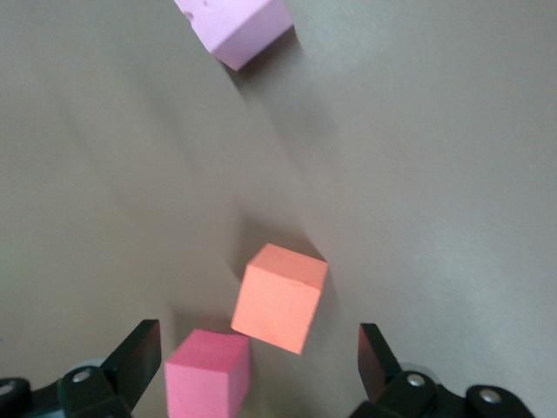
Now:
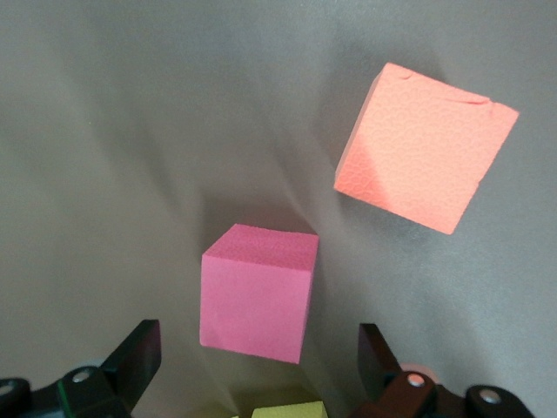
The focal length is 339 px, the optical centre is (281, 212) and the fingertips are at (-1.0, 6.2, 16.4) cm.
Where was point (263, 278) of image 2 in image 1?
[201, 377]
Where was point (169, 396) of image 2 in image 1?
out of view
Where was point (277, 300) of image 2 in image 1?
[210, 391]
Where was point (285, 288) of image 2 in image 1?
[214, 383]
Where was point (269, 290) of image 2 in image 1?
[205, 384]
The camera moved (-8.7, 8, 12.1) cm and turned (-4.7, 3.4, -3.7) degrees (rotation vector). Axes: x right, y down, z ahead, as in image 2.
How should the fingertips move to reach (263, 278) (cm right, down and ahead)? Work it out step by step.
Match in image 1: (201, 377)
Lens distortion: small
Without the rotation = (201, 377) rotated by (4.7, -3.4, 3.7) degrees = (173, 340)
Shift in x = 173 − 263 = -90 px
Pixels from centre = 173 − 281 = -108 px
Depth = (focal length × move right − pixels from centre × move ahead) ÷ shift = (339 × (-8.7) − (-108) × 12.1) ÷ (-90) = (-2949.3 − (-1306.8)) ÷ (-90) = -1642.5 ÷ (-90) = 18.2 cm
Right of the camera = (x − centre x) × depth ÷ focal length = (263 − 281) × 18.2 ÷ 339 = -1.0 cm
Down from the camera = (y − centre y) × depth ÷ focal length = (278 − 212) × 18.2 ÷ 339 = 3.5 cm
Offset = (right, down, depth) − fingertips = (-1.0, 3.5, 18.2) − (-1.0, 6.2, 16.4) = (0.0, -2.7, 1.8) cm
Is that point where the fingertips would close? no
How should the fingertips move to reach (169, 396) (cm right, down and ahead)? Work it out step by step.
Match in image 1: out of view, so can't triangulate
Depth ≈ 29.4 cm
Right of the camera ≈ -9.8 cm
Down from the camera ≈ 16.1 cm
Offset = (right, down, depth) − fingertips = (-9.8, 16.1, 29.4) − (-1.0, 6.2, 16.4) = (-8.8, 9.9, 13.0) cm
Is that point where the fingertips would close? no
